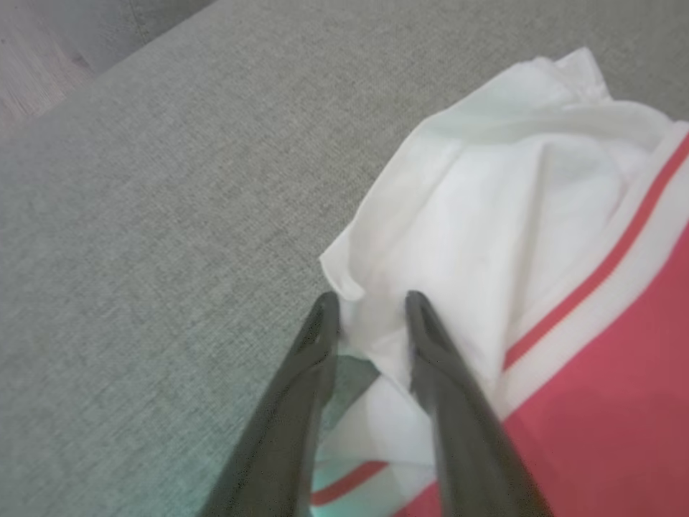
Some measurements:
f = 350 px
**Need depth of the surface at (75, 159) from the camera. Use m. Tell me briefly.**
In this image, the depth of the surface at (75, 159) is roughly 0.143 m.

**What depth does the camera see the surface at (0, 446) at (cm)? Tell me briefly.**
The surface at (0, 446) has a depth from the camera of 10.7 cm.

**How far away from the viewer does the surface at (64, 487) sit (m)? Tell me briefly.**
The surface at (64, 487) appears at a camera distance of 0.101 m.

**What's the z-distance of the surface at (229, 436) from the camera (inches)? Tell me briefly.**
Seen from the camera, the surface at (229, 436) lies at a depth of 4.0 in.

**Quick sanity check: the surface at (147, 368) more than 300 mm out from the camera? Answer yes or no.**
No.

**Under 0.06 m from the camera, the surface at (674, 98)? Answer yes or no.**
No.

